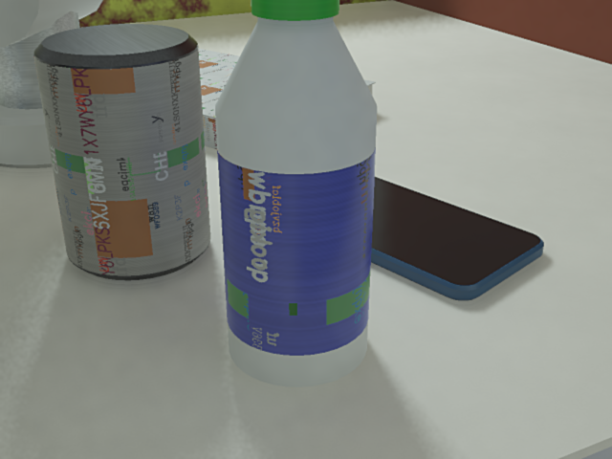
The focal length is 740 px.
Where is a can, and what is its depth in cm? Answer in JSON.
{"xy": [126, 147], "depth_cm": 32.8}
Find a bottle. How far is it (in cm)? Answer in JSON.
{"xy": [296, 197], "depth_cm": 25.3}
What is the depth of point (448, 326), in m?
0.33
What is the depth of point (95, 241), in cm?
35.1
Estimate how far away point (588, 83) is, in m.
0.68
